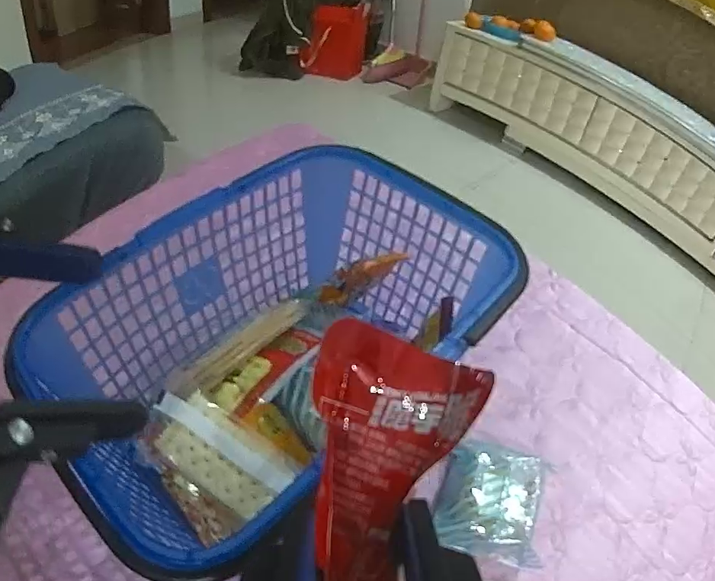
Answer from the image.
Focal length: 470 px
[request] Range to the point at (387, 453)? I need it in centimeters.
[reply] Approx. 10.8 centimeters
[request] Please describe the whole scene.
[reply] A blue plastic basket holding packaged items sits on a pink quilted cover, with a shiny red packet held up in front of it. Behind it is a room with a pale floor, a grey padded seat and a long cream cabinet.
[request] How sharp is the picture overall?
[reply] Slightly soft and grainy.
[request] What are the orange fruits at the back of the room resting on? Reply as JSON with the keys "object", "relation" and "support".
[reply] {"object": "orange fruits", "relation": "on", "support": "long cream cabinet"}
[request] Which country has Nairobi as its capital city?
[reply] Nairobi is the capital of Kenya.
